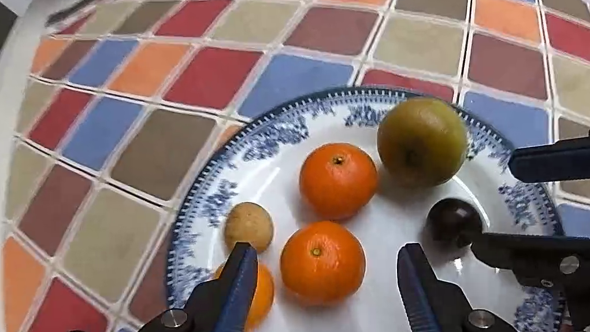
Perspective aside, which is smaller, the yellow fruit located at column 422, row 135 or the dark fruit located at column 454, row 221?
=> The dark fruit
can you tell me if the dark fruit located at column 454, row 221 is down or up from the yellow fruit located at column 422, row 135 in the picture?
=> Down
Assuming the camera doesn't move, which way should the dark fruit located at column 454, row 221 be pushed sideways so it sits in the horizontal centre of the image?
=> Left
